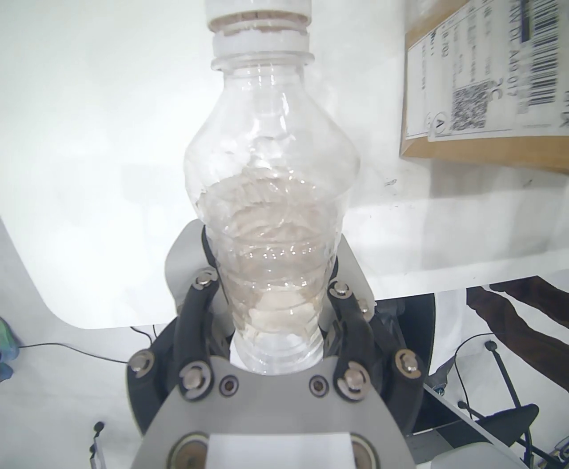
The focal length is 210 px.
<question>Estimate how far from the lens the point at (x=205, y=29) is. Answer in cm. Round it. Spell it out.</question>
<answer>seventeen centimetres</answer>
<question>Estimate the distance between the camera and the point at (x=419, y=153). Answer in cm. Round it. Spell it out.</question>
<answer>eighteen centimetres</answer>
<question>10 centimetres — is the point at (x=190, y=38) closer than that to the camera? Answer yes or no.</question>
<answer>no</answer>
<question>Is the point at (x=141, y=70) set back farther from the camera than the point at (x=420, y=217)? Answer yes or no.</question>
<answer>no</answer>
